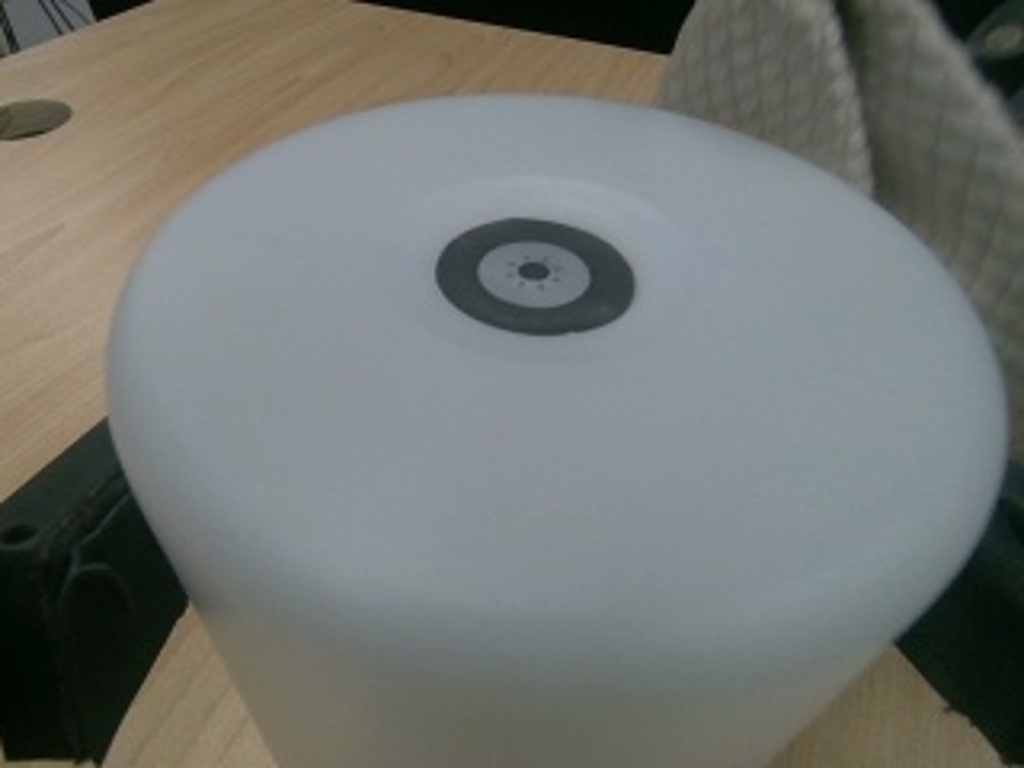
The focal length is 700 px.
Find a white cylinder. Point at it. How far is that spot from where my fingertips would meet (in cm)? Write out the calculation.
Where the fingertips would meet: at (491, 430), depth ≈ 11.4 cm
White cylinder: at (555, 433), depth ≈ 5.0 cm
Forward = object depth − fingertip depth = 5.0 − 11.4 = -6.4 cm
Right of the fingertips ≈ -0.1 cm
Down from the fingertips ≈ -0.4 cm
Distance = √(forward² + right² + down²) = √((-6.4)² + (-0.1)² + (-0.4)²) = 6.4 cm
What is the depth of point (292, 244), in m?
0.07
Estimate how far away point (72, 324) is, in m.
0.25
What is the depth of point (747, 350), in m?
0.06
